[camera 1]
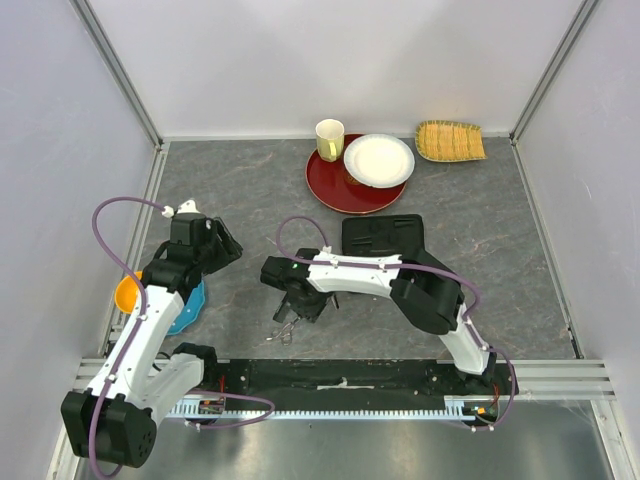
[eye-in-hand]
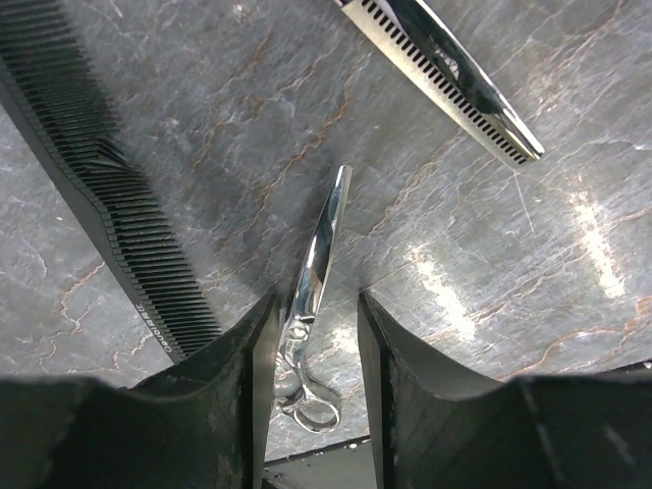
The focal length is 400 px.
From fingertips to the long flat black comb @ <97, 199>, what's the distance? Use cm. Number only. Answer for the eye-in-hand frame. 8.1
